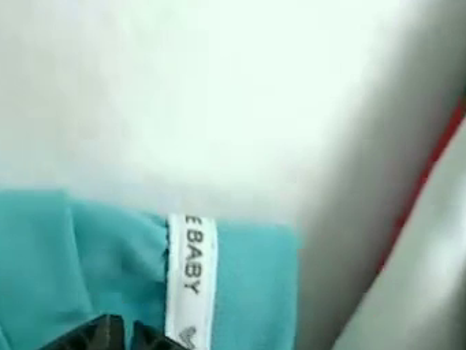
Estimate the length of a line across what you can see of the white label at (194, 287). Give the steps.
Physical span ≈ 1.1 cm
Edges: (167, 286), (215, 288)
Apparent span = √((215 - 167)² + (288 - 286)²) = 48 px
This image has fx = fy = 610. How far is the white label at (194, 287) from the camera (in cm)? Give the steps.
Distance = focal length · physical span / apparent span = 610 · 1.1 / 48 = 14.0 cm
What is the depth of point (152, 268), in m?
0.135
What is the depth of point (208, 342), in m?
0.136
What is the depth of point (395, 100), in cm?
13.1
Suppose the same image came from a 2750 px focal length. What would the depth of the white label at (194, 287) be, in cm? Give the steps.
Distance = focal length · physical span / apparent span = 2750 · 1.1 / 48 = 63.0 cm
